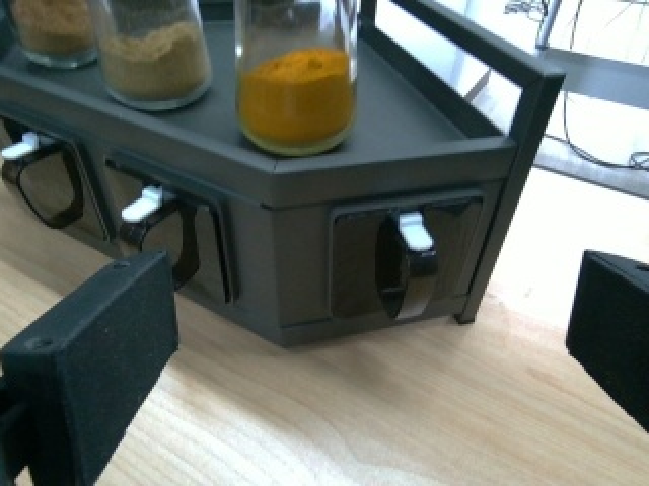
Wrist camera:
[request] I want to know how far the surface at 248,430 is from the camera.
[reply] about 213 millimetres
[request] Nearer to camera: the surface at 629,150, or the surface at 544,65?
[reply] the surface at 544,65
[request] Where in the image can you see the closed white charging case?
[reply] I can't spot any closed white charging case.
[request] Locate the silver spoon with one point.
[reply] I can't find the silver spoon in this picture.
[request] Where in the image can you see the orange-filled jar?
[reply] 295,82
